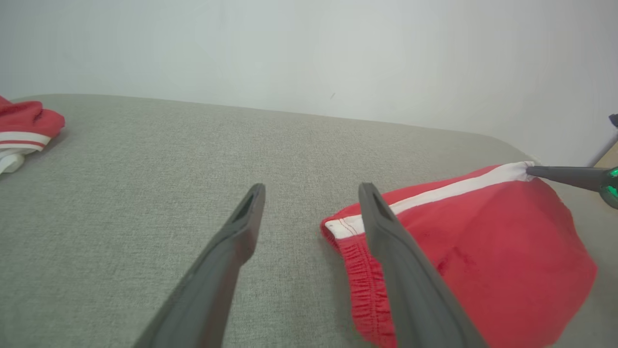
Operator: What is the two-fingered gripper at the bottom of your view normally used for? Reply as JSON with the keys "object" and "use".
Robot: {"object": "two-fingered gripper", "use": "grasping and moving objects"}
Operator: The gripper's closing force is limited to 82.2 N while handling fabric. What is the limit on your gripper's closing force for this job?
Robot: 82.2 N
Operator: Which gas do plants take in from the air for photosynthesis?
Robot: Carbon dioxide
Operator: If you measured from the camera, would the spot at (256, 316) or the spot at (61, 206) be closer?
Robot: The spot at (256, 316)
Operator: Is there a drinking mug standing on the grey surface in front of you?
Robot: No, there is no mug on the grey surface.
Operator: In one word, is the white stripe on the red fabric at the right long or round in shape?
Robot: Long
